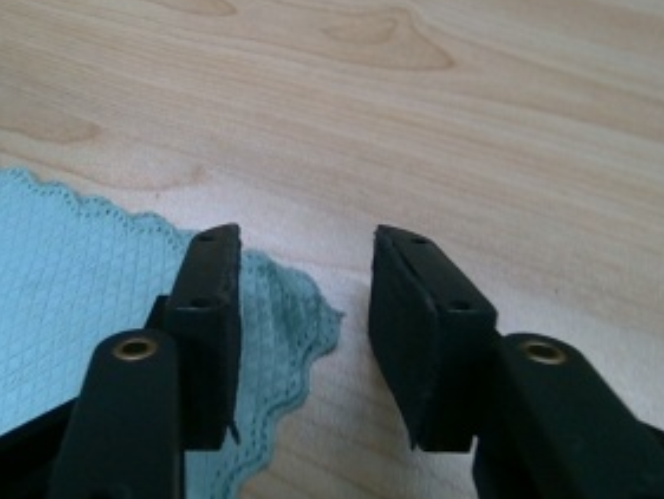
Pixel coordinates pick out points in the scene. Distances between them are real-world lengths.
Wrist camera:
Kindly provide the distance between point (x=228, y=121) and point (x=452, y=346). 8.9 centimeters
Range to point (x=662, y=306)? 11.9 centimeters
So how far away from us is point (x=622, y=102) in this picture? 14.5 centimeters
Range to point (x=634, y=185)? 13.3 centimeters
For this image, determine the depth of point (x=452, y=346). 7.4 centimeters
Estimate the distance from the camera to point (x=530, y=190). 13.1 centimeters
